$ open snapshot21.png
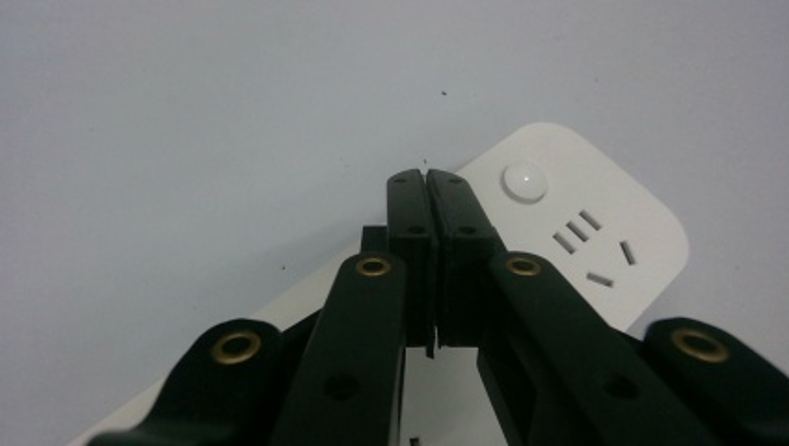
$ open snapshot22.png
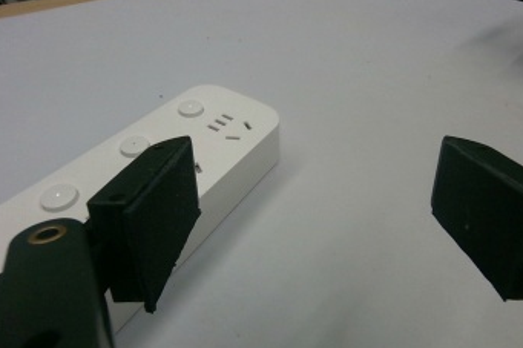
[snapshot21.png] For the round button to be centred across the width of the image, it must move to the left.
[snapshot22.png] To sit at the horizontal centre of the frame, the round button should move right.
